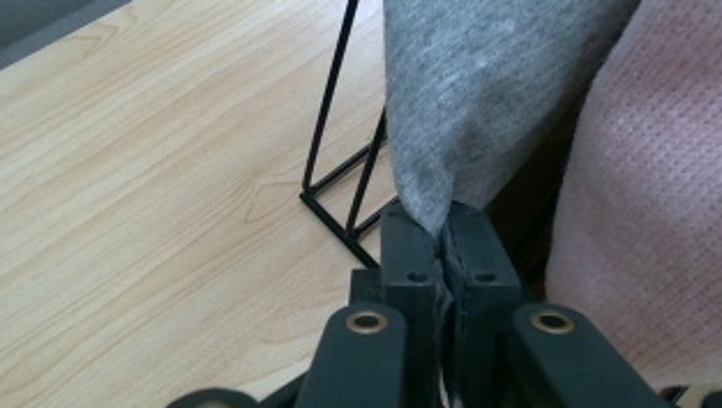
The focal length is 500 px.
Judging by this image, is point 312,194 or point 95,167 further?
point 95,167

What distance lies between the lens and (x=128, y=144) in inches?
10.13

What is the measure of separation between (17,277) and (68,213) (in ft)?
0.114

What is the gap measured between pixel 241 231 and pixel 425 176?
0.462 ft

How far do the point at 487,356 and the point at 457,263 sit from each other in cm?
1.6

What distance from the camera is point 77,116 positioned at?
272 mm

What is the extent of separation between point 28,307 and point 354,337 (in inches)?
8.05

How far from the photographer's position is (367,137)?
24.2 centimetres

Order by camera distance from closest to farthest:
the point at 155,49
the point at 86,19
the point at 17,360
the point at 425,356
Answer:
the point at 425,356, the point at 17,360, the point at 155,49, the point at 86,19

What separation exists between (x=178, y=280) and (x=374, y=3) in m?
0.190

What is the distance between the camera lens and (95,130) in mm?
265

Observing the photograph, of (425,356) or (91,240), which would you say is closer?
(425,356)

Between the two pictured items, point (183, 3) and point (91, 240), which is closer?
point (91, 240)

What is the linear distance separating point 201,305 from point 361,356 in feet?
0.521

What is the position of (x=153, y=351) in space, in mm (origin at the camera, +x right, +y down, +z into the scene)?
(-82, 58, 198)

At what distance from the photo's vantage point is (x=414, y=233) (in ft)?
0.333

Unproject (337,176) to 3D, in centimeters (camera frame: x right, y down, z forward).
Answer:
(-1.0, -1.3, 23.1)

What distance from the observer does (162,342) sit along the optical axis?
7.86 inches

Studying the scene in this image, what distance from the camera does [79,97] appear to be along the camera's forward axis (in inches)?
10.96

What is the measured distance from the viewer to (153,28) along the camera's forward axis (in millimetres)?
303

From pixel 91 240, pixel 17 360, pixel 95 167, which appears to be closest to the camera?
pixel 17 360

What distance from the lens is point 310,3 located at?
30.0 centimetres

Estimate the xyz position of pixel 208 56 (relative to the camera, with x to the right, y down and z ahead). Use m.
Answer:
(-0.085, -0.083, 0.285)
